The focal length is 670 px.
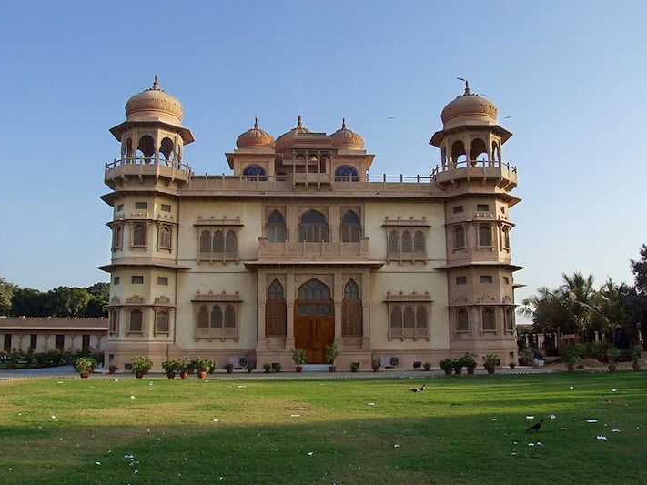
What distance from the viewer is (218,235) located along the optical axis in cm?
3648

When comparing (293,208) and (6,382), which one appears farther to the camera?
(293,208)

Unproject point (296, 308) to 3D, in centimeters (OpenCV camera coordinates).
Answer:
(-144, 351, 3542)

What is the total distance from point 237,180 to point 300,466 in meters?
29.2

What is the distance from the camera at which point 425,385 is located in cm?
2279

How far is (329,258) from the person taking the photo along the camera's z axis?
35.4m

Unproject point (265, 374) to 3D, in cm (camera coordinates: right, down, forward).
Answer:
(-275, 624, 3168)

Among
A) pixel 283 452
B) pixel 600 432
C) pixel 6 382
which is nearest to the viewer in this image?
pixel 283 452

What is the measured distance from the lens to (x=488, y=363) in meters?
30.3

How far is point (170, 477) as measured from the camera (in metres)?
8.21

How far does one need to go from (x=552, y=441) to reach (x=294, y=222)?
26.9 m

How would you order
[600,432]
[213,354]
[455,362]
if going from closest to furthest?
[600,432] < [455,362] < [213,354]

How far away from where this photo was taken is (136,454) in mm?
9615

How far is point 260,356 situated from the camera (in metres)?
34.1

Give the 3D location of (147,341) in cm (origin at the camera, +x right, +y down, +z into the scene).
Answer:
(-899, 507, 3421)

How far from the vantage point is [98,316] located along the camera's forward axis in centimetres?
7113

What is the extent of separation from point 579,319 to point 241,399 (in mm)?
35445

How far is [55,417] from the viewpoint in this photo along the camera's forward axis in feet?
45.1

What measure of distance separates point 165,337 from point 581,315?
2909cm

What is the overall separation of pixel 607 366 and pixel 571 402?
19347 mm

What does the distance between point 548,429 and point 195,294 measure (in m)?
26.3

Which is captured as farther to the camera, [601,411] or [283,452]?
[601,411]

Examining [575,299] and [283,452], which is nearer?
[283,452]
